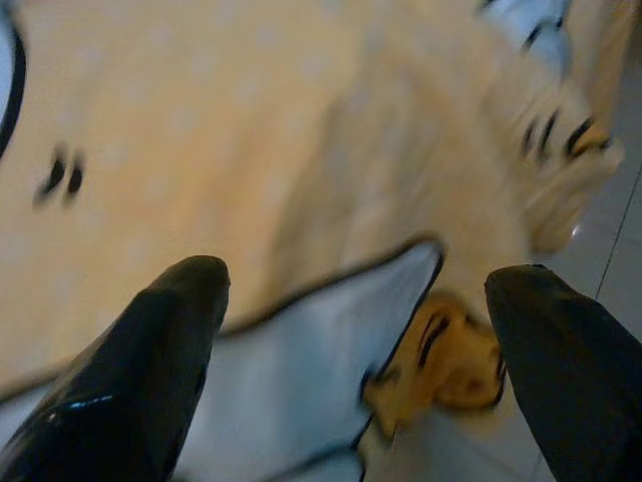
(1) Point (442, 268) — depth?
a. 41.7cm
b. 23.6cm
Solution: b
(2) Point (352, 185) — depth?
a. 27.3cm
b. 17.9cm
c. 11.8cm
Solution: b
(3) Point (183, 356) — depth?
a. 3.4cm
b. 7.4cm
Solution: b
(4) Point (562, 312) — depth?
a. 28.7cm
b. 7.4cm
c. 3.8cm
d. 14.6cm
Solution: b
(5) Point (223, 57) — depth?
a. 8.3cm
b. 3.9cm
c. 17.7cm
d. 37.8cm
Solution: c
